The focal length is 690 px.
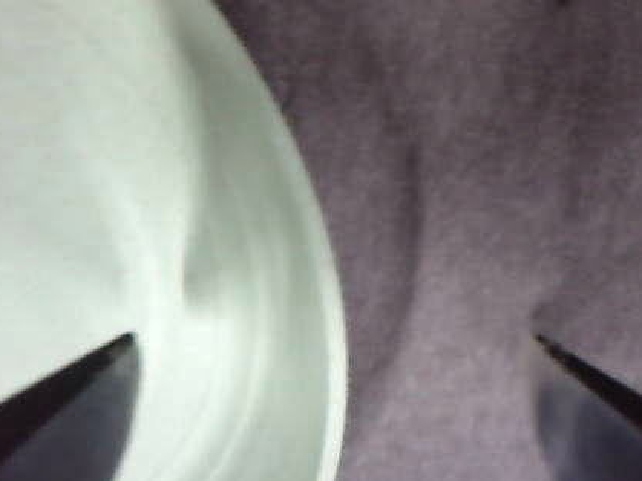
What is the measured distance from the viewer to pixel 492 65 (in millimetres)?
125

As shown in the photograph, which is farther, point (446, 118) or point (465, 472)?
point (465, 472)

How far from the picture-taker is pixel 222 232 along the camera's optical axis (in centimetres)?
14.2

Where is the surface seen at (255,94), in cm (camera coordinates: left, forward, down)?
(1.2, 12.8, -2.7)

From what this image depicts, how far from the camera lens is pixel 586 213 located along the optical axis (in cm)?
13.1

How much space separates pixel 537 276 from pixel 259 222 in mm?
56

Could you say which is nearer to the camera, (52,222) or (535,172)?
(535,172)

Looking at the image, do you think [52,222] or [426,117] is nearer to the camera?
[426,117]

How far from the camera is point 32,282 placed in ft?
0.522

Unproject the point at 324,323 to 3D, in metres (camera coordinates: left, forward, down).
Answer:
(-0.001, 0.125, 0.015)

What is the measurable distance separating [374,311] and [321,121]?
42 millimetres

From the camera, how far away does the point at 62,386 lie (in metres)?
0.106

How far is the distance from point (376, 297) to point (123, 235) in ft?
0.184

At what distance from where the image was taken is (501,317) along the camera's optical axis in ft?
0.465

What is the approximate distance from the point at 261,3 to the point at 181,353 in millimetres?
76

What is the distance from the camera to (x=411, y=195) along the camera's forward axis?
13.7 centimetres

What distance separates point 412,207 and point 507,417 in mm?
51

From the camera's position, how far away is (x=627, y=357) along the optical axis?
0.140 meters

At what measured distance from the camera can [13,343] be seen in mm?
166

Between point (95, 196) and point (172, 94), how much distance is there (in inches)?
1.19

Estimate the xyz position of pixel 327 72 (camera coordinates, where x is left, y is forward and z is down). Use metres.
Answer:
(-0.001, 0.131, -0.032)
